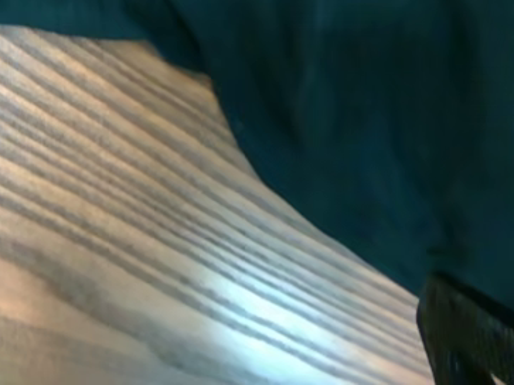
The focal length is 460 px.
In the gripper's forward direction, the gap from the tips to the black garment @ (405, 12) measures 0.12 metres.
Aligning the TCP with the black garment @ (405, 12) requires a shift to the right.
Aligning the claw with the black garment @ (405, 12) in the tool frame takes 0.09 metres right and 0.03 metres up.
